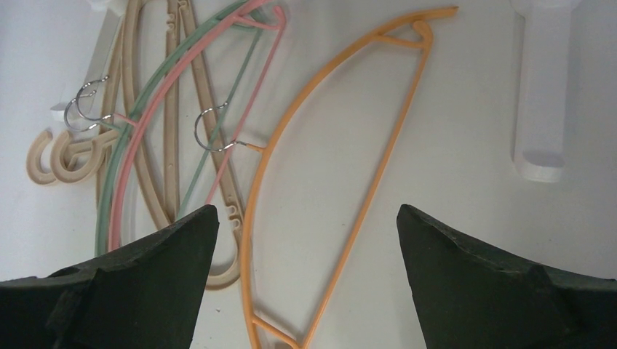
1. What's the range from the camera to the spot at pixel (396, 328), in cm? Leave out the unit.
27.2
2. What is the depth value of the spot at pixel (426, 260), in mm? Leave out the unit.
112
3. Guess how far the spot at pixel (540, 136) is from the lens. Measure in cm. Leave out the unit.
25.7
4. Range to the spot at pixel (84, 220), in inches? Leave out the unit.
14.7
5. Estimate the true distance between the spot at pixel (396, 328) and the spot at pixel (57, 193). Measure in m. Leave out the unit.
0.426
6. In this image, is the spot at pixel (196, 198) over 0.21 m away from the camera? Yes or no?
yes
